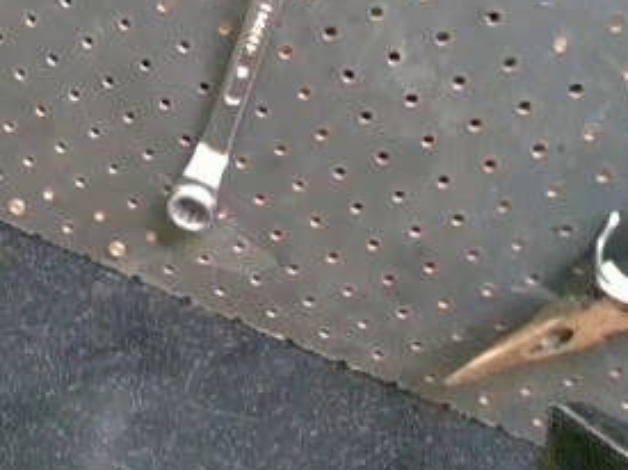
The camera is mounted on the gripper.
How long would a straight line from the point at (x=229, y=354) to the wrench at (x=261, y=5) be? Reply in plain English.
6.2 inches
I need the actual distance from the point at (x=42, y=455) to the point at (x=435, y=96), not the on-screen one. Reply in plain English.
About 7.8 inches, straight-line.
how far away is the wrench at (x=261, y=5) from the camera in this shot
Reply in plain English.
Around 10.3 inches.
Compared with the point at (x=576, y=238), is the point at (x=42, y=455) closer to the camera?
Yes.
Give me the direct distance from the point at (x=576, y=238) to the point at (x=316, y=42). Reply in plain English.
That's roughly 5.1 inches.
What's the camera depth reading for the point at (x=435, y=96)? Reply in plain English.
11.6 inches or so.
